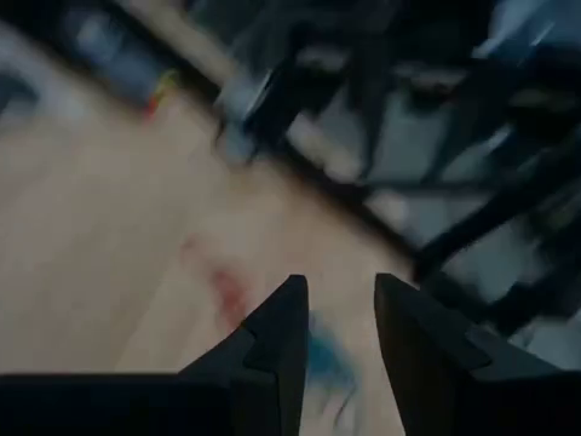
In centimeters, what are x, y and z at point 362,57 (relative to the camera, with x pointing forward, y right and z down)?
(22.5, 4.2, -9.3)

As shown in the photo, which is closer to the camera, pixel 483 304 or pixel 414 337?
pixel 414 337

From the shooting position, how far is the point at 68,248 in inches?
12.28

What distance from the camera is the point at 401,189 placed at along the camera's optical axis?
0.607 meters

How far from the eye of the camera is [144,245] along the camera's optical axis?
1.183ft

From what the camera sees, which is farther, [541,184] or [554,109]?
[541,184]

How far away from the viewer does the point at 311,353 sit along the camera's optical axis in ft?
1.351

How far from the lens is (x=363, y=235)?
65.4 cm

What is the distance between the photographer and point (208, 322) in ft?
1.163

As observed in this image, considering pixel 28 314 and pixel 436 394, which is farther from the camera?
pixel 28 314

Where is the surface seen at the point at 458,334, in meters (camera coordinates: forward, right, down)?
(0.069, 0.030, 0.021)

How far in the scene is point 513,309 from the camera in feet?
2.426

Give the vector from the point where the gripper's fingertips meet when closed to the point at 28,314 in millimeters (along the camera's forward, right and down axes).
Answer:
(158, -190, 44)

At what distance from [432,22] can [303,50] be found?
0.081 meters

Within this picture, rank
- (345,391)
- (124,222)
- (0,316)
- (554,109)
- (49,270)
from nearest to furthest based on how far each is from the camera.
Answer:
(554,109)
(0,316)
(49,270)
(124,222)
(345,391)

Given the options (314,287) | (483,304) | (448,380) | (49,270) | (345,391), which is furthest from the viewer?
(483,304)

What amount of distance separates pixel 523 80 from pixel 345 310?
348mm

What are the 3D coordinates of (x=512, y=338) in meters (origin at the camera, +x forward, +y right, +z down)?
(0.763, 0.447, 0.242)

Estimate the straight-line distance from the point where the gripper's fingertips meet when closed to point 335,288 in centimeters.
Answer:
41.4

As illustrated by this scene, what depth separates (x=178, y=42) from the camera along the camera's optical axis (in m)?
0.605

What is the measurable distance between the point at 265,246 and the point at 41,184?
0.234 meters

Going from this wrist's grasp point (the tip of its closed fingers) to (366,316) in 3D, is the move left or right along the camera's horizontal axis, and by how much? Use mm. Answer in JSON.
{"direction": "right", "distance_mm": 87}

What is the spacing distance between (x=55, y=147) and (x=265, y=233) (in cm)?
23.7

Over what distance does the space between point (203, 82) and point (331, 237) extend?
293 mm

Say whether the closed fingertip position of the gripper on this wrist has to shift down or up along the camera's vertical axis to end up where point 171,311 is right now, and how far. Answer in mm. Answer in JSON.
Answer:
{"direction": "down", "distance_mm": 60}

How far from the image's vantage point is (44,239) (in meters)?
0.304
